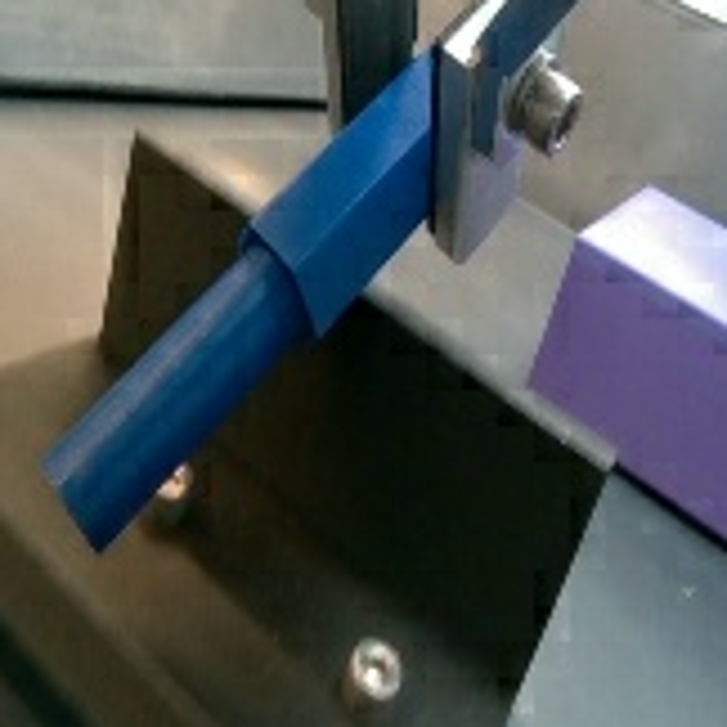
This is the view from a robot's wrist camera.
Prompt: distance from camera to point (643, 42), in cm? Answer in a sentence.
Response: In this image, the depth of point (643, 42) is roughly 50.1 cm.

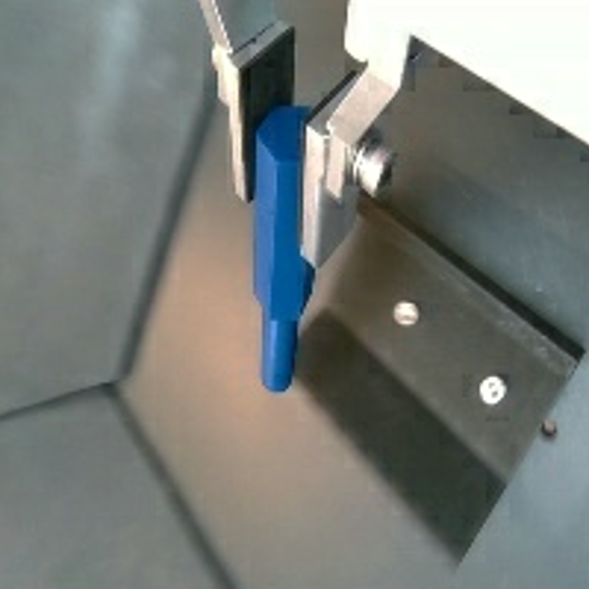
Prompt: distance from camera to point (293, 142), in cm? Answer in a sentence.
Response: In this image, the depth of point (293, 142) is roughly 13.9 cm.

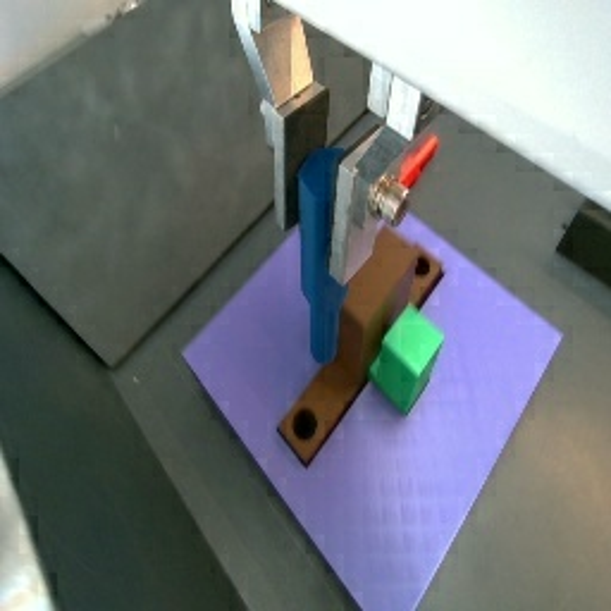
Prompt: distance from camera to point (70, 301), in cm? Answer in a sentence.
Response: In this image, the depth of point (70, 301) is roughly 36.1 cm.

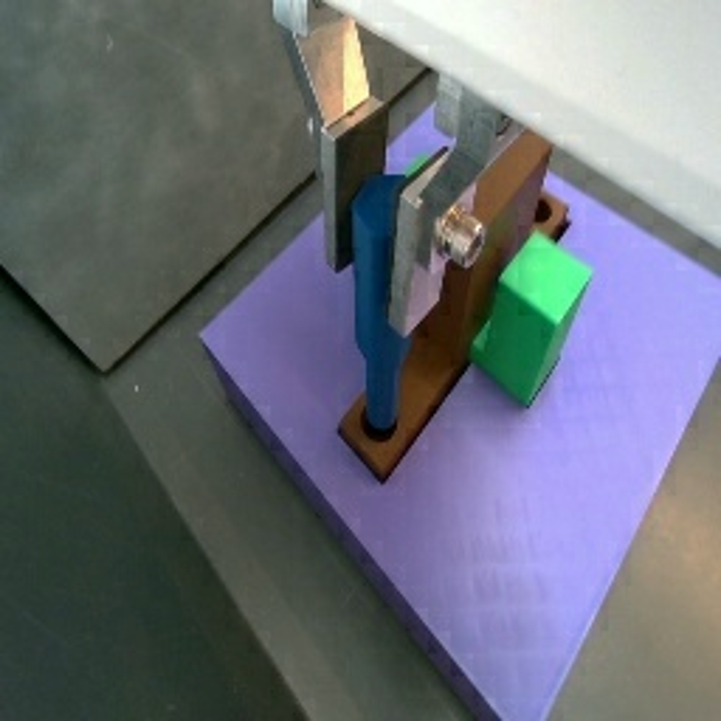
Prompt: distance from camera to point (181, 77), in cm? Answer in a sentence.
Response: In this image, the depth of point (181, 77) is roughly 33.9 cm.

